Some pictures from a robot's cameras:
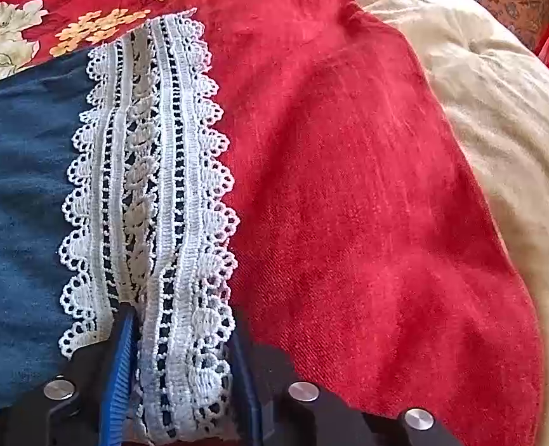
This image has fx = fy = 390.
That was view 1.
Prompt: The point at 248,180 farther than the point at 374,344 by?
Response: 1.4 inches

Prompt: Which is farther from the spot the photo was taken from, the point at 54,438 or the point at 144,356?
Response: The point at 144,356

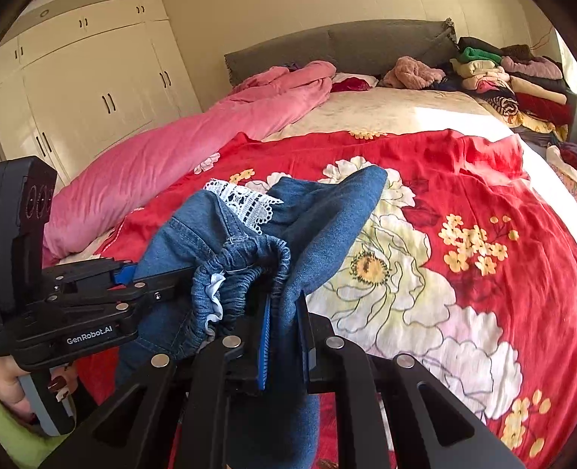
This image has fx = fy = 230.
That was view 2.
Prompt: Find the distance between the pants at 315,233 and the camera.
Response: 5.3 inches

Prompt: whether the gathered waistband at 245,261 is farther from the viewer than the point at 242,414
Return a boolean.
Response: True

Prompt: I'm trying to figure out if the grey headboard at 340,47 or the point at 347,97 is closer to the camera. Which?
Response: The point at 347,97

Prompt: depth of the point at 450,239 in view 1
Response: 5.8 inches

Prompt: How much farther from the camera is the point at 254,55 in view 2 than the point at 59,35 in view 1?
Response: 55.8 inches

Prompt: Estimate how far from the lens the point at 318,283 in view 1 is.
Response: 4.9 inches

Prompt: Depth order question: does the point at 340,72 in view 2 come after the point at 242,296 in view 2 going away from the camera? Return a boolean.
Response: True

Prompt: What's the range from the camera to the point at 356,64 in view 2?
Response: 56.1 inches

